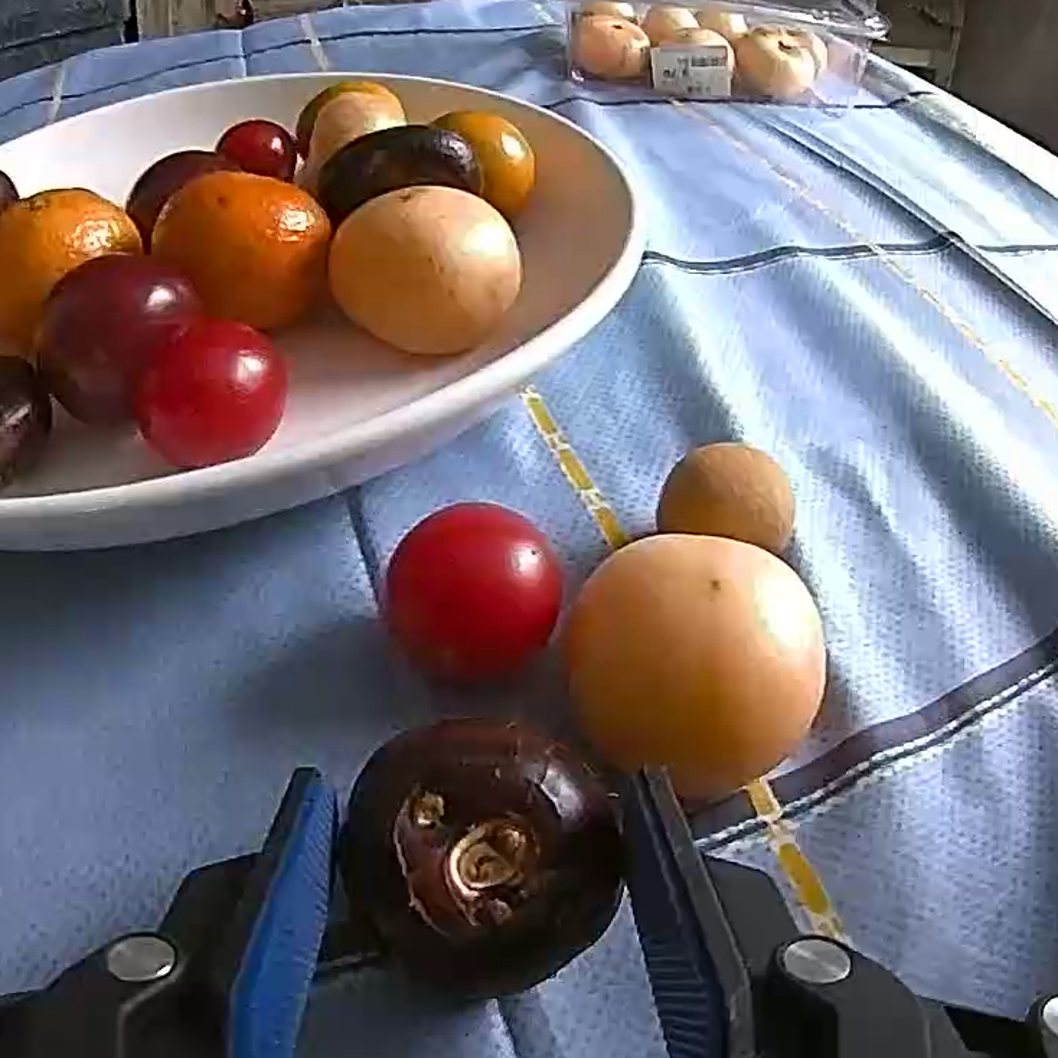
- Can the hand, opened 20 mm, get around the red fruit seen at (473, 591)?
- No
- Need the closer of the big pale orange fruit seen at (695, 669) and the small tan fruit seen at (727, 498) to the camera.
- The big pale orange fruit
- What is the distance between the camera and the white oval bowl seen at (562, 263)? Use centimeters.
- 23 cm
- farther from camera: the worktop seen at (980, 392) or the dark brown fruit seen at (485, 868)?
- The worktop
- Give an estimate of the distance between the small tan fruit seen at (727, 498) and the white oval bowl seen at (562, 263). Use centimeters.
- 10 cm
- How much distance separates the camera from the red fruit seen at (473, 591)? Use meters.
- 0.15 m
